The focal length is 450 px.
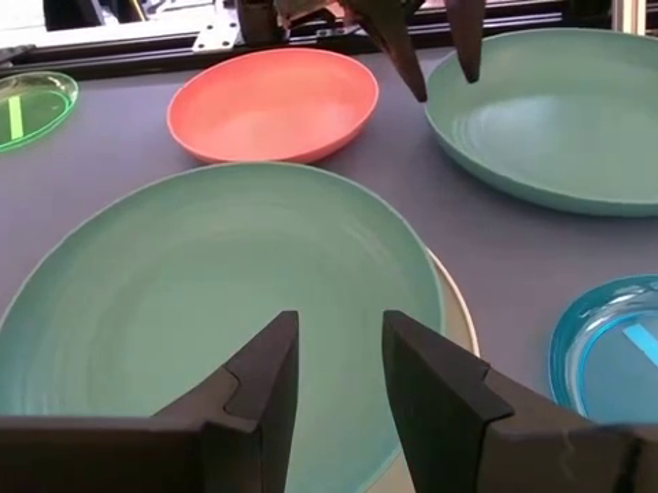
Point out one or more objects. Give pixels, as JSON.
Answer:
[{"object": "cream plate", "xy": [454, 301]}]

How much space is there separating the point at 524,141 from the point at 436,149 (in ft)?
0.243

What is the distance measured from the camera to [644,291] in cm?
27.2

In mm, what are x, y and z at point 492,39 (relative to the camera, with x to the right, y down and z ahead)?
(153, -195, 428)

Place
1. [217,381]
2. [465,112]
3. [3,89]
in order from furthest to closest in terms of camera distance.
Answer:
1. [3,89]
2. [465,112]
3. [217,381]

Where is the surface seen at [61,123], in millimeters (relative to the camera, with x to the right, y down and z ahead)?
(-292, -134, 462)

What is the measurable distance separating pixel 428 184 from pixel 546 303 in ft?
0.421

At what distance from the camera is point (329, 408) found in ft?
0.779

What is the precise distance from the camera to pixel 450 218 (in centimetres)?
33.5

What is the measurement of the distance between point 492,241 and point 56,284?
11.42 inches

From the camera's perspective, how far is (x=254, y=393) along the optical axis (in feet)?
0.210

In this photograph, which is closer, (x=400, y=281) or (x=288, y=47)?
(x=400, y=281)

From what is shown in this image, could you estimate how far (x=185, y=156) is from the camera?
407 millimetres

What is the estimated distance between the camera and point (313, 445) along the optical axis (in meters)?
0.225

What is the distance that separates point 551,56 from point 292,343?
45.7cm

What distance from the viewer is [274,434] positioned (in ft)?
0.219

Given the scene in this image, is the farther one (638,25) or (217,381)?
(638,25)

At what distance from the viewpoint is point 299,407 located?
0.786 feet
